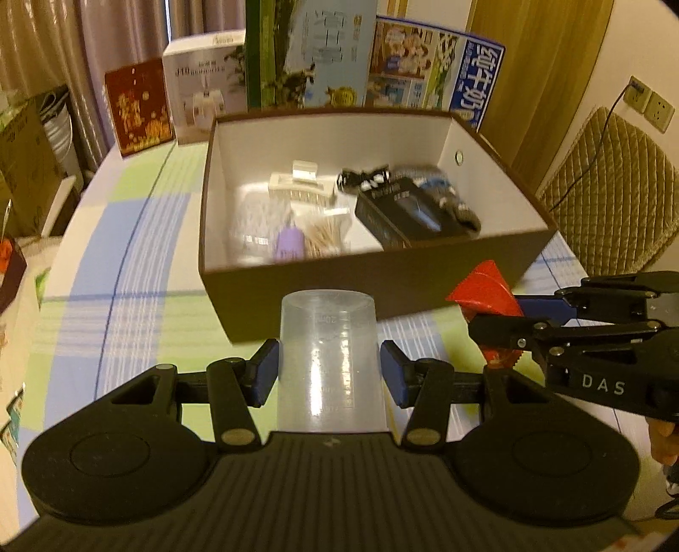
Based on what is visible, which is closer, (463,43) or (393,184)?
(393,184)

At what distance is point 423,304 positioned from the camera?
31.3 cm

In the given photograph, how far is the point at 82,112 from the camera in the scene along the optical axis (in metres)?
0.995

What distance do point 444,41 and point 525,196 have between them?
1.183 ft

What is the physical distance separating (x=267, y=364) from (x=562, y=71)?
1.002 m

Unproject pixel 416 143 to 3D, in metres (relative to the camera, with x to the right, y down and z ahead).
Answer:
(0.127, -0.189, 0.436)

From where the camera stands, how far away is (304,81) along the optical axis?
0.455 meters

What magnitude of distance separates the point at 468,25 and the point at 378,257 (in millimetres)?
644

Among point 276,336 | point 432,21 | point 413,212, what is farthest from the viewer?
point 432,21

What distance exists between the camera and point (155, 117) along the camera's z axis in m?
0.445

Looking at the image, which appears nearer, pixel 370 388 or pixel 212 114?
pixel 370 388

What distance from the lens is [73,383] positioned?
0.775ft

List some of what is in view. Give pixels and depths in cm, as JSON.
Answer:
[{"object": "plaid tablecloth", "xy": [140, 237], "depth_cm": 36.4}]

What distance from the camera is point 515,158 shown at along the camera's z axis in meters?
0.821

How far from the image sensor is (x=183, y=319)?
11.97 inches

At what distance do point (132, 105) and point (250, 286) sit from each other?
441mm

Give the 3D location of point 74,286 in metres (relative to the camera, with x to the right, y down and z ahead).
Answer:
(-0.329, 0.022, 0.306)

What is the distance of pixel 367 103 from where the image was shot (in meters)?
0.548
